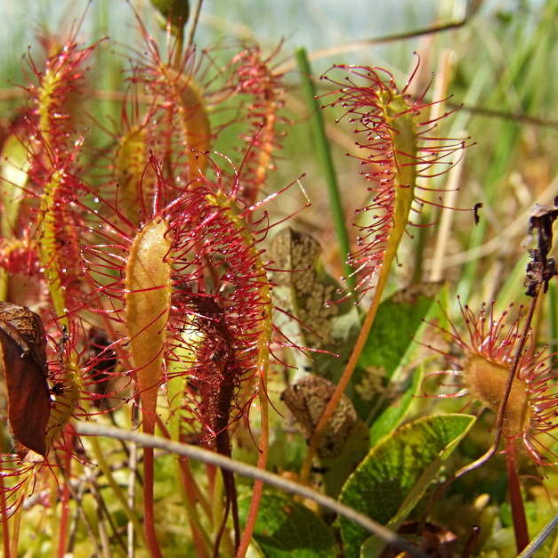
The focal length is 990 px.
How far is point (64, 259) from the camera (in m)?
0.068
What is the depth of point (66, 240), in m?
0.068
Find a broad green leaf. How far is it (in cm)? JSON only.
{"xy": [398, 473], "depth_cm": 7.2}
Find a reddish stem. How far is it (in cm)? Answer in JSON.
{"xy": [154, 537], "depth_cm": 6.9}
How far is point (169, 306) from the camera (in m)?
0.060
